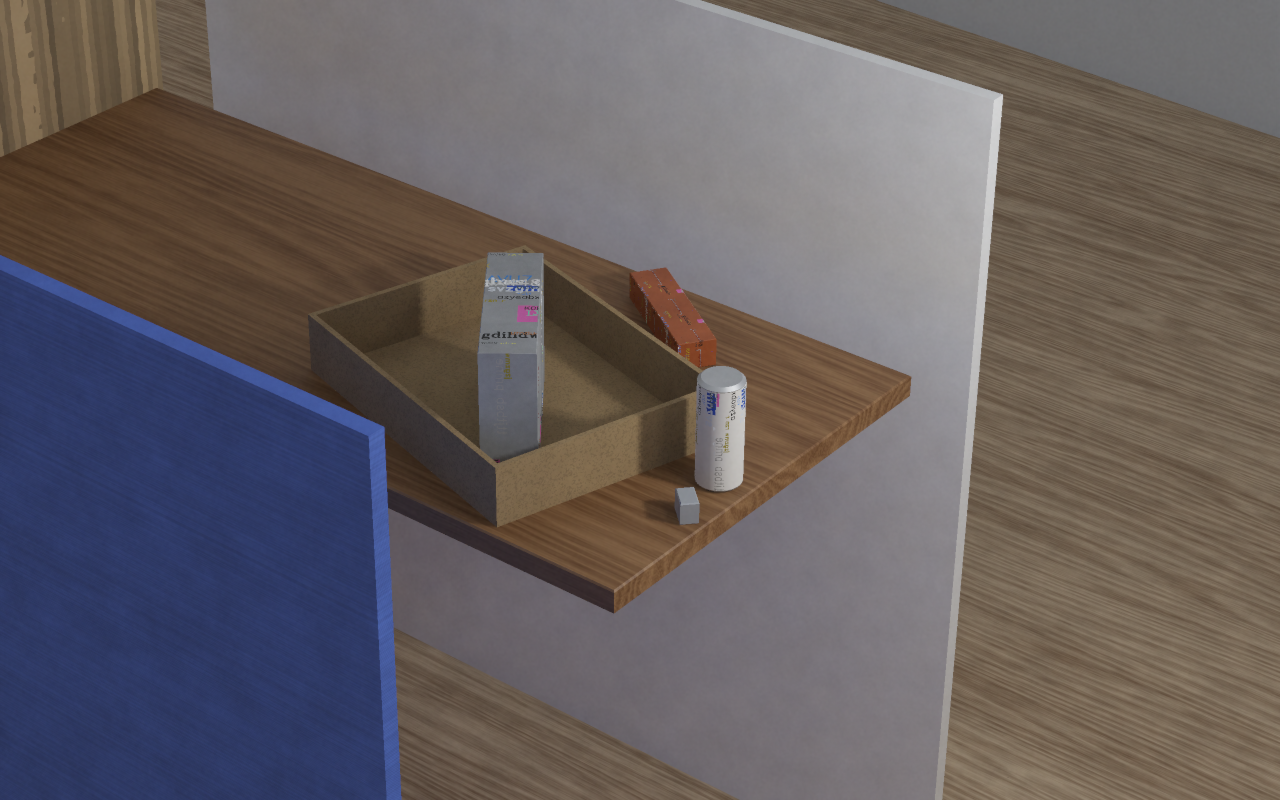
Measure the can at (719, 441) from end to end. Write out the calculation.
Real size ≈ 14.1 cm
Edge pixels: (718, 492), (721, 366)
Apparent size = sqrt((721 - 718)^2 + (492 - 366)^2) = 126 px
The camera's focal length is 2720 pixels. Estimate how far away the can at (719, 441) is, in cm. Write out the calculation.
Distance from the camera = focal length * real size / apparent size = 2720 * 14.1 / 126 = 304.4 cm
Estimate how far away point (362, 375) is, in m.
3.070
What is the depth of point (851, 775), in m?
3.713
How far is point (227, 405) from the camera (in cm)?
247.7
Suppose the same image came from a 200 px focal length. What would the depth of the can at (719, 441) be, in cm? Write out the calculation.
Distance from the camera = focal length * real size / apparent size = 200 * 14.1 / 126 = 22.4 cm
